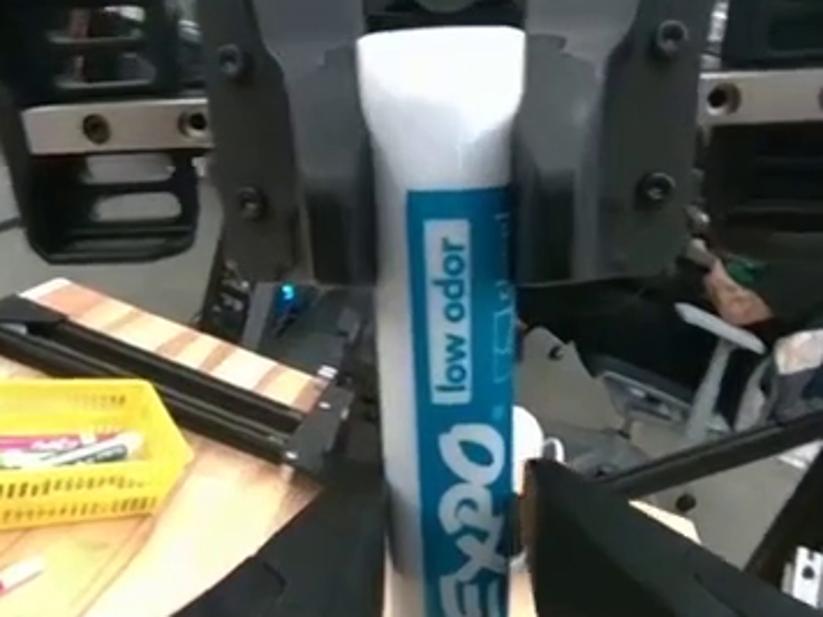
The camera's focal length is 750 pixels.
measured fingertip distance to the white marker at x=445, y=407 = 0.021 m
